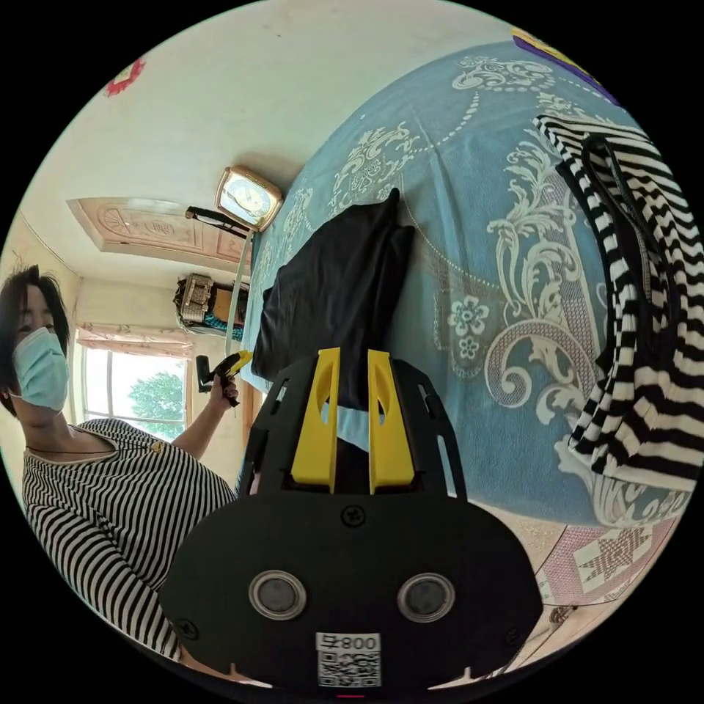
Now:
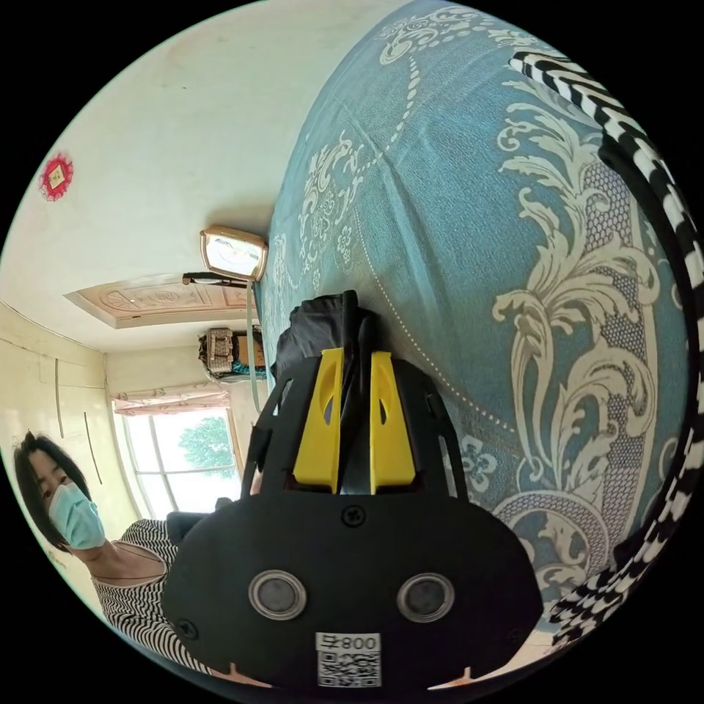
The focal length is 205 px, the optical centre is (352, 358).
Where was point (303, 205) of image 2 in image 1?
[345, 167]
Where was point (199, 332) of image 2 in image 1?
[180, 274]
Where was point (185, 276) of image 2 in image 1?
[189, 210]
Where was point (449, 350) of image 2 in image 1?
[459, 250]
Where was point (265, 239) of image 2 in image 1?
[284, 193]
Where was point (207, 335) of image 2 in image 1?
[187, 279]
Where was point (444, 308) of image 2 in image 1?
[458, 229]
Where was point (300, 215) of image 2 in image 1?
[338, 173]
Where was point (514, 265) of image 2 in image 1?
[501, 210]
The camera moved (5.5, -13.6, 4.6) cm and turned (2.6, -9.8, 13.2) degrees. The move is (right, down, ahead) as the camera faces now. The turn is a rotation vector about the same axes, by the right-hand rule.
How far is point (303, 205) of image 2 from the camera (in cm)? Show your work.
Match in image 1: (345, 167)
Lens distortion: too large to triangulate
Estimated depth ~ 41.8 cm
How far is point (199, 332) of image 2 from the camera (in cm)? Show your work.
Match in image 1: (180, 274)
Lens distortion: too large to triangulate
Estimated depth ~ 239.9 cm
